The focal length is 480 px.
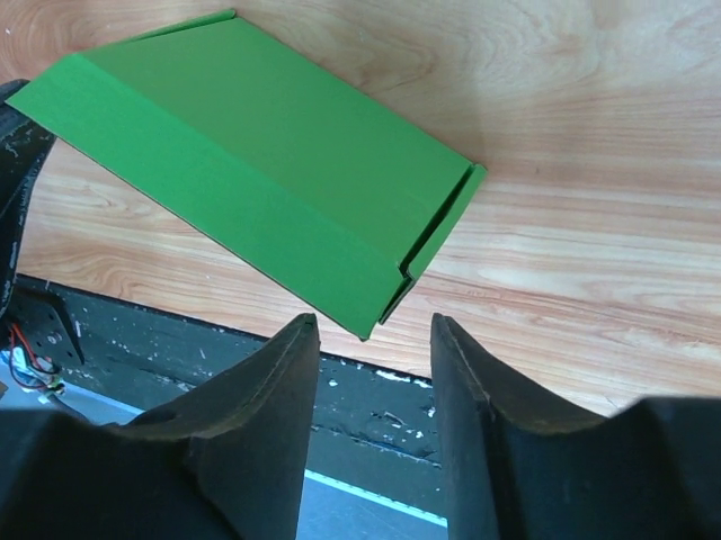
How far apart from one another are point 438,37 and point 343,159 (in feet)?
0.201

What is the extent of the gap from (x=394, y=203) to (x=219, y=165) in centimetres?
5.5

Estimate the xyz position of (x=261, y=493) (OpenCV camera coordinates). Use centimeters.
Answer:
(-1.8, 4.0, 8.7)

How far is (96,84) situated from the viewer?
143 mm

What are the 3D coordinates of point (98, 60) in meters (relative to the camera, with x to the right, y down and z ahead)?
(-0.079, -0.063, 0.146)

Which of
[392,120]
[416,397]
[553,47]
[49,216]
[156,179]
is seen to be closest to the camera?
[156,179]

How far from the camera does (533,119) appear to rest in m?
0.177

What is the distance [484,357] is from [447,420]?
27 millimetres

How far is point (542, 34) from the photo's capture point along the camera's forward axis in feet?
0.531

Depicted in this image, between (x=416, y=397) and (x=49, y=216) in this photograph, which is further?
(x=49, y=216)

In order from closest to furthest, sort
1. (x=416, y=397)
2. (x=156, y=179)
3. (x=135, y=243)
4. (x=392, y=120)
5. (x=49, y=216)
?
(x=156, y=179) → (x=392, y=120) → (x=416, y=397) → (x=135, y=243) → (x=49, y=216)

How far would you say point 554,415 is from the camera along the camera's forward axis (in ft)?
0.232

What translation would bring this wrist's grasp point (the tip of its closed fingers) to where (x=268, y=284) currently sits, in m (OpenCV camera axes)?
(-0.052, -0.009, 0.135)

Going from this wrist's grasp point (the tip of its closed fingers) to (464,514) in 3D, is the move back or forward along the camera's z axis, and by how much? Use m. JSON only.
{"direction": "back", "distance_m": 0.051}

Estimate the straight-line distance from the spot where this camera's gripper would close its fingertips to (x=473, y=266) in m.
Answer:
0.091

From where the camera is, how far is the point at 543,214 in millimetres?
194

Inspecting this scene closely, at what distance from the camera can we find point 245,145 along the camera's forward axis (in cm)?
14.8

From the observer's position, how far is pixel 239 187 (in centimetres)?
14.0

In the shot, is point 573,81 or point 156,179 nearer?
point 156,179

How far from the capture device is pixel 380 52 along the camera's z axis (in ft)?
0.618

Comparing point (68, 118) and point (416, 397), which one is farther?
point (416, 397)

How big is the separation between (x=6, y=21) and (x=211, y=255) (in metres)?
0.166

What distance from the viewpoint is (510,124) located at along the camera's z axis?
182mm

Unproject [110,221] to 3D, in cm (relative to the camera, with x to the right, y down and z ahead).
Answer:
(-16.2, -3.2, 31.7)

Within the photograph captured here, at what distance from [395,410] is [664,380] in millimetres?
145

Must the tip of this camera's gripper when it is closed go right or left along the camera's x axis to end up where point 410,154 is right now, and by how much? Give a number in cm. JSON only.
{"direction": "right", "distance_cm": 2.1}

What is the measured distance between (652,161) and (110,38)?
0.824 feet
